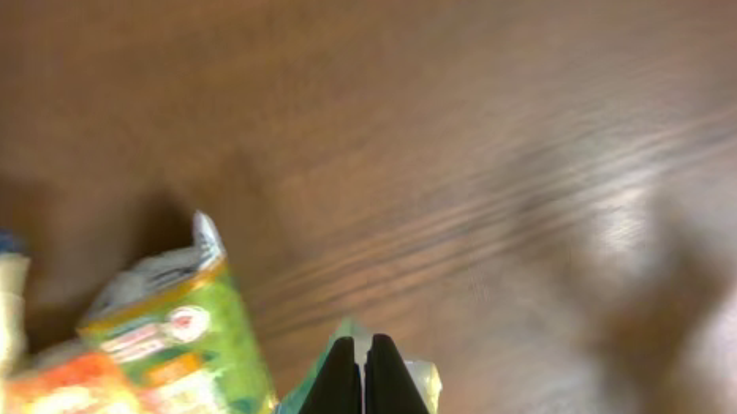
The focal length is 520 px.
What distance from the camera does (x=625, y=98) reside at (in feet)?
0.925

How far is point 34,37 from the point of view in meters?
0.218

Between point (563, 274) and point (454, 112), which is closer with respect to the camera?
point (454, 112)

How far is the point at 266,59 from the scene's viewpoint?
23.9cm

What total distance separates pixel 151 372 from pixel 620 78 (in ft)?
0.903

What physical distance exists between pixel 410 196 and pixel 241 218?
87 millimetres

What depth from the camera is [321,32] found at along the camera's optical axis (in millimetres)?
241

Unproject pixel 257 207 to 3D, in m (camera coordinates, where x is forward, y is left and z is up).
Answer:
(0.256, 0.055, 0.000)

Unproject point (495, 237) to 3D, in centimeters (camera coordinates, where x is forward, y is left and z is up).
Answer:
(28.8, -7.1, -1.7)

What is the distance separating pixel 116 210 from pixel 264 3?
12.0 centimetres

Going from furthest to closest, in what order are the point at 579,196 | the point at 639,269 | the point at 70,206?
1. the point at 639,269
2. the point at 579,196
3. the point at 70,206

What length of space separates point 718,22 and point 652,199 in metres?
0.106

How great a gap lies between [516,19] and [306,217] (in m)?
0.148

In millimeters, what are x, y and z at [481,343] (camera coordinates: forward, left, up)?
(304, -66, -80)

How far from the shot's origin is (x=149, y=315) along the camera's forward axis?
210 millimetres

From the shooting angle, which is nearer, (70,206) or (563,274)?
(70,206)

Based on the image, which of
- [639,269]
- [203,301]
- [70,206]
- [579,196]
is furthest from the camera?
[639,269]

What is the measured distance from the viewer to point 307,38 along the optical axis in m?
0.240

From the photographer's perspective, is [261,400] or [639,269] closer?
[261,400]

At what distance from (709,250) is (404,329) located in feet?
0.658

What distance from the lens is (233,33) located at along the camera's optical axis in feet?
0.766

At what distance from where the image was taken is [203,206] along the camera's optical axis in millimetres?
251

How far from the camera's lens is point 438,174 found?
27.1 centimetres
